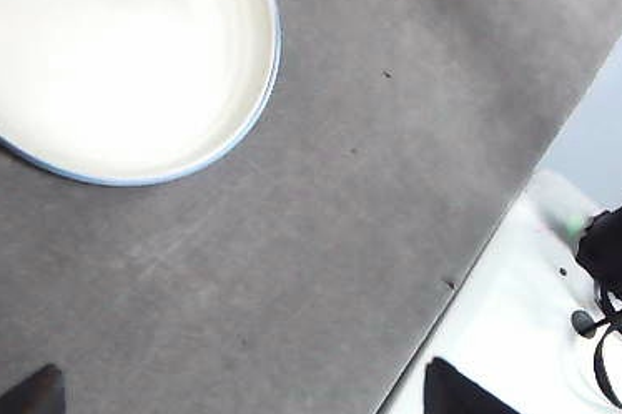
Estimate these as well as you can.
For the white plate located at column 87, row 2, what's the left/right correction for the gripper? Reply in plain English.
About 0.101m left, I think.
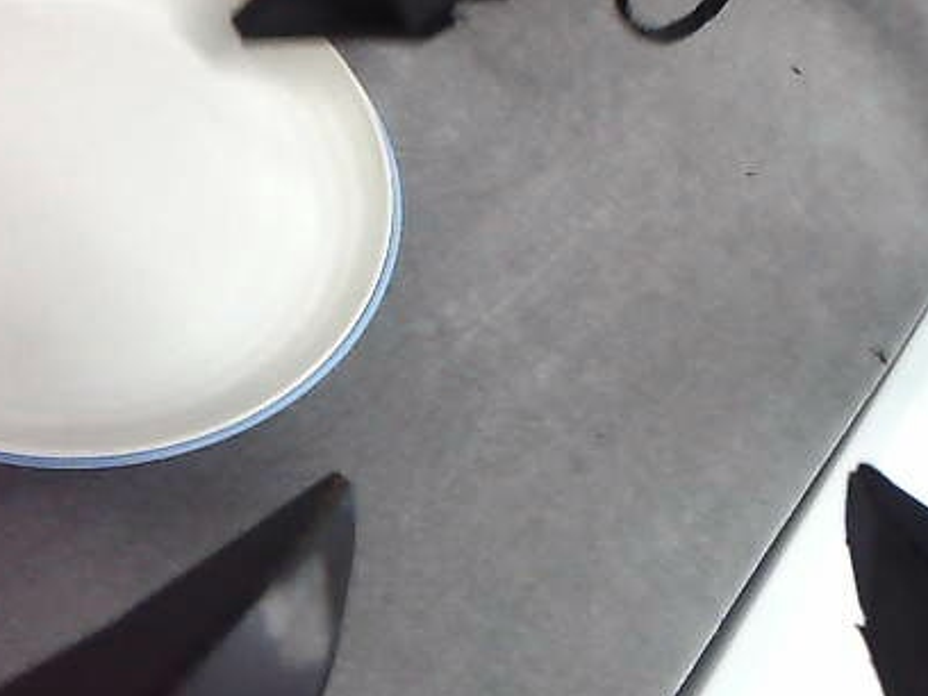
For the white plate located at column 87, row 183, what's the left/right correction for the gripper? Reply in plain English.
About 0.174m left, I think.
